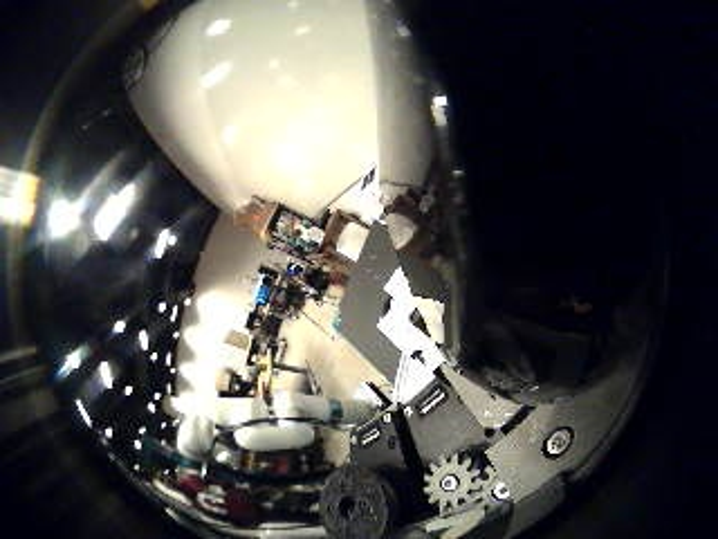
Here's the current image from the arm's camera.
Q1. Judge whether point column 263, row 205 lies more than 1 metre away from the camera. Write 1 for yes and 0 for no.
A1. 1

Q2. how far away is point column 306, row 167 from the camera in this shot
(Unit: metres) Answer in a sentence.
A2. It's 1.22 metres away.

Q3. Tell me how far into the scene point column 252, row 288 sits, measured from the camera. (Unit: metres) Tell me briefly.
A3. Estimated at 4.81 metres.

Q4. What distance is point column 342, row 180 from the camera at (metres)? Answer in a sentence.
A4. It's 1.24 metres away.

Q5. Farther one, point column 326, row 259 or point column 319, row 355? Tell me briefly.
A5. Probably point column 319, row 355.

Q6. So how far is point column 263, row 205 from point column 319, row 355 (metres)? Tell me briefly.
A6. Estimated: 2.40 metres.

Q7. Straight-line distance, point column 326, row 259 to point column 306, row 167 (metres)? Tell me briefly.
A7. About 0.84 metres.

